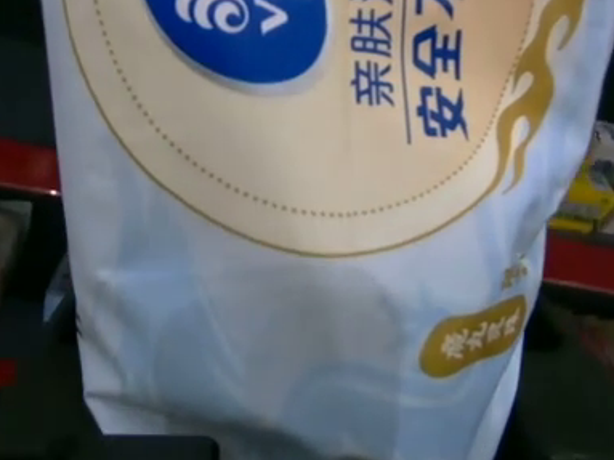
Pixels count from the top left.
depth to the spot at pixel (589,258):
46.8 cm
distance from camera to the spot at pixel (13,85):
42.0 cm
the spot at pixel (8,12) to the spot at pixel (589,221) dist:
56.3 cm
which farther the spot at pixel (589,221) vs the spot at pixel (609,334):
the spot at pixel (609,334)
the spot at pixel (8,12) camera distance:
48.0 cm
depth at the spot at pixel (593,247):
46.5 cm
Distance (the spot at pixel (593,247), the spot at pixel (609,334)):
55.4 cm
